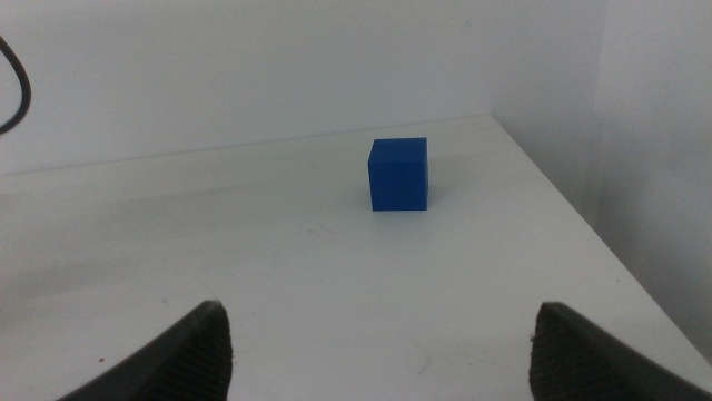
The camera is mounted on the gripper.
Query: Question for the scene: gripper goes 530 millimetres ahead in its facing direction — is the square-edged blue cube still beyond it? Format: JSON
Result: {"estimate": false}
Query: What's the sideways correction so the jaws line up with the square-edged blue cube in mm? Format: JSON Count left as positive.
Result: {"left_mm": -31}
